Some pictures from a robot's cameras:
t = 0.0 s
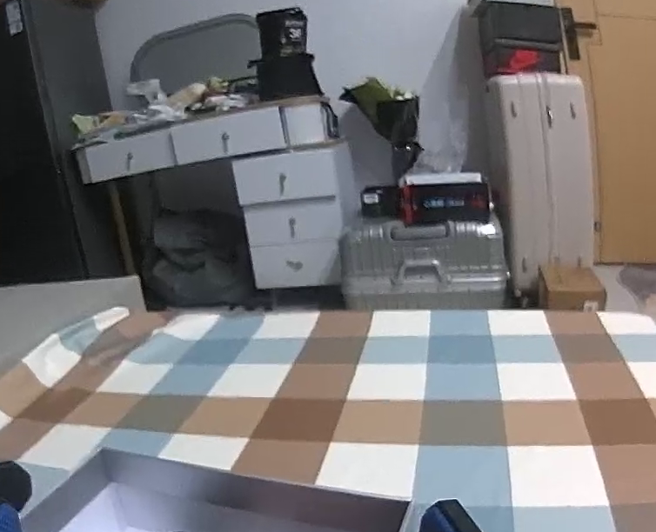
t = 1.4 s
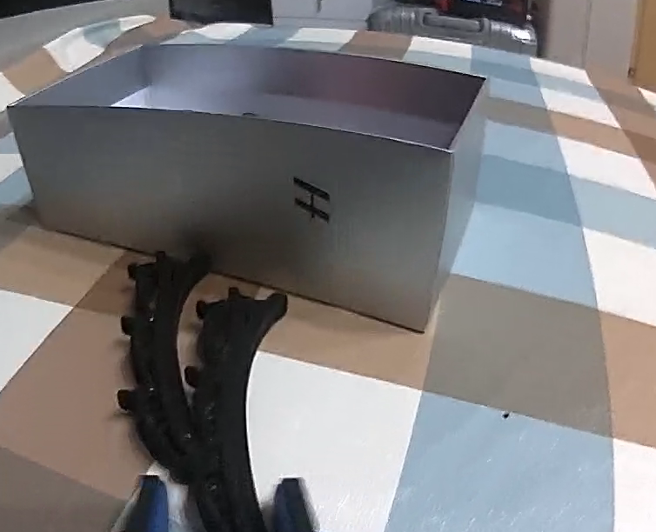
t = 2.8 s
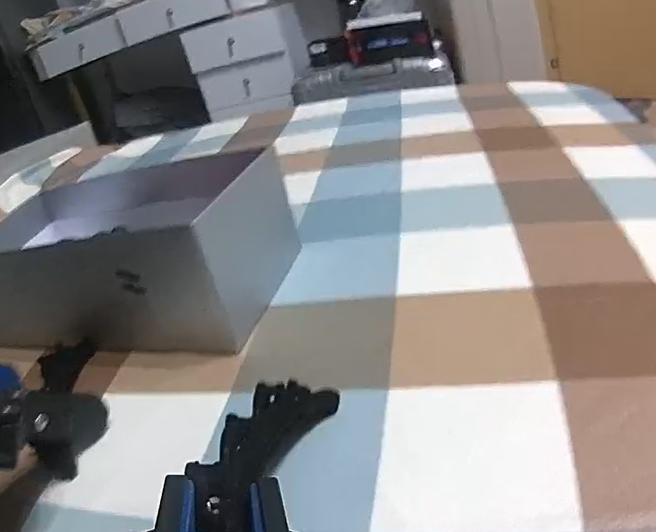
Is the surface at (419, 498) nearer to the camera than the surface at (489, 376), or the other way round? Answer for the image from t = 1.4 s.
surface at (419, 498)
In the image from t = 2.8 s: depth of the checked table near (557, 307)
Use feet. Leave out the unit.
0.7
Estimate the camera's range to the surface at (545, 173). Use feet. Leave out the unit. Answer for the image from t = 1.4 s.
0.9
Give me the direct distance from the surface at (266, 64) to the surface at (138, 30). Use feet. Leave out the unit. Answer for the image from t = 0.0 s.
2.7
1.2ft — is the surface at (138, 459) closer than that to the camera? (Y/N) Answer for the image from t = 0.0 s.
Y
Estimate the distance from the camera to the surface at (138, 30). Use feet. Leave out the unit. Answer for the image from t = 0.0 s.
7.0
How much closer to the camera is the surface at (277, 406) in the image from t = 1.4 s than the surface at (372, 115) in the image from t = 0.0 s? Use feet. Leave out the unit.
5.7
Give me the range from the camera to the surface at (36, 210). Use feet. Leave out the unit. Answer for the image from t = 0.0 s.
6.3
